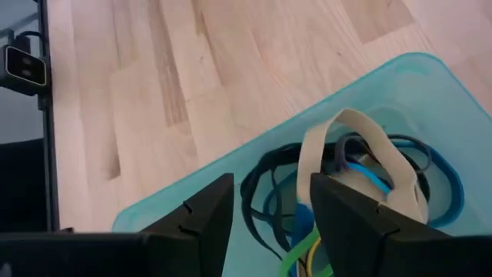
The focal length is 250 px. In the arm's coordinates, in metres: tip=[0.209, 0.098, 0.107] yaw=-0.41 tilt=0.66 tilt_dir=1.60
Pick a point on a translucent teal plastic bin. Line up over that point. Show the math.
Translucent teal plastic bin: at (410, 95)
Going straight down, the gripper lands at: (303, 190)
Gap right in the picture ≈ 0.093 m
Gap up in the picture ≈ 0.079 m
Picture right, in the arm's axes = (cos(yaw), sin(yaw)) = (cos(-0.41), sin(-0.41)) = (0.917, -0.399)
Picture up, in the arm's axes = (-sin(yaw), cos(yaw)) = (0.399, 0.917)
Move = gap right * picture right + gap up * picture up = 0.093 * (0.917, -0.399) + 0.079 * (0.399, 0.917) = (0.117, 0.035) m
New position = tip + move = (0.209, 0.098) + (0.117, 0.035) = (0.326, 0.133) m
Length of the move = sqrt(0.117^2 + 0.035^2) = 0.122 m
Lined up before the move (within 0.02 m)? 0.122 >= 0.02, so no
